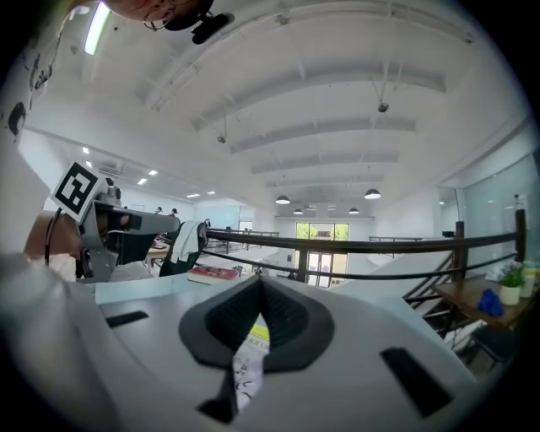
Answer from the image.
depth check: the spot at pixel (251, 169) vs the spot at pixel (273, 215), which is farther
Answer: spot at pixel (273, 215)
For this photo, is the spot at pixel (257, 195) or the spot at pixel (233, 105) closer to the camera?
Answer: spot at pixel (233, 105)
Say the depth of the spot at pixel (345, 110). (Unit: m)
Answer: 2.16
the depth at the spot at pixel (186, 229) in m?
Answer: 1.15
